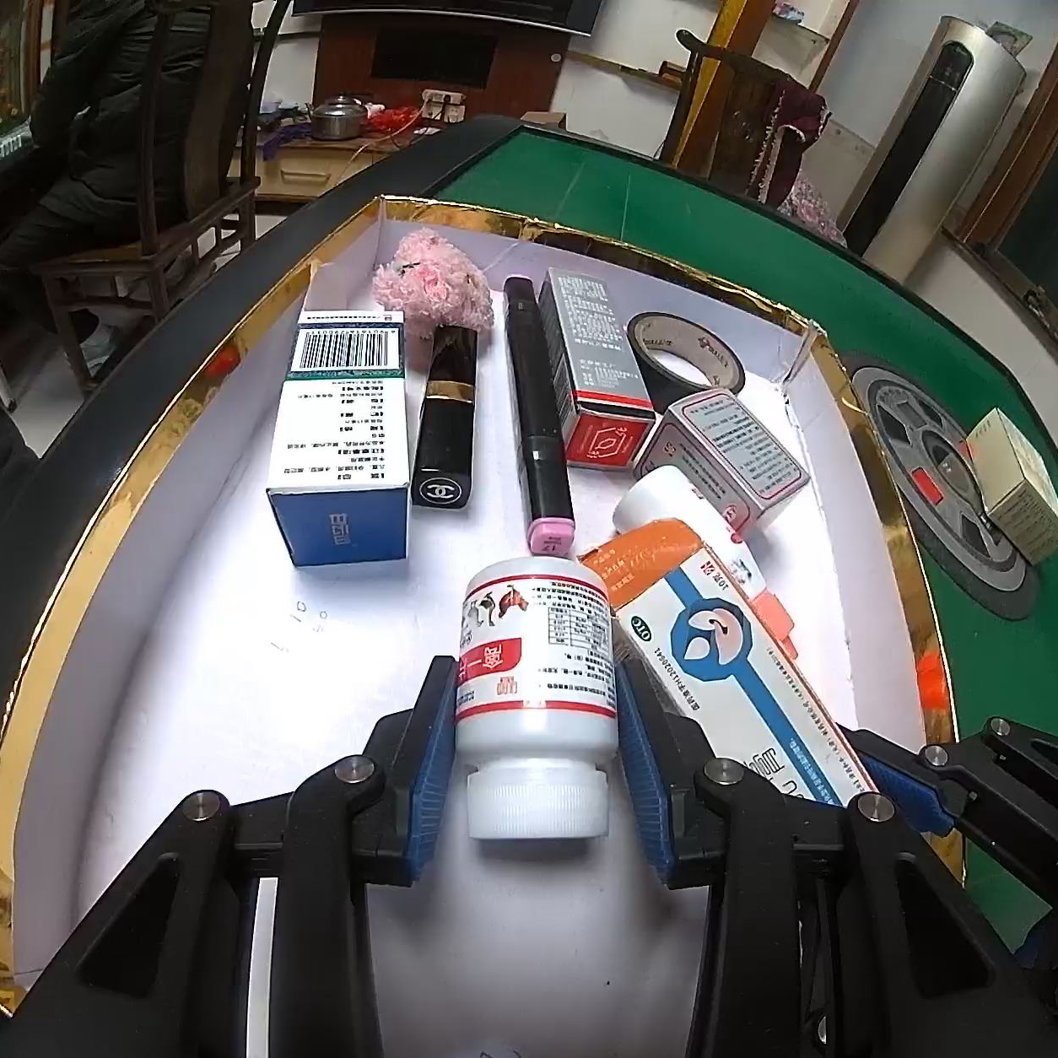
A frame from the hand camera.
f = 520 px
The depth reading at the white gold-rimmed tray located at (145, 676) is 10.3cm.
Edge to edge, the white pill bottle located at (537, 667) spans 3.1cm.
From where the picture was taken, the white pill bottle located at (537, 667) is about 9.6cm away.
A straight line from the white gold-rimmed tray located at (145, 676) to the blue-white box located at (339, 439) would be 7.9cm long.
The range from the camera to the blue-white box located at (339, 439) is 11.5cm.
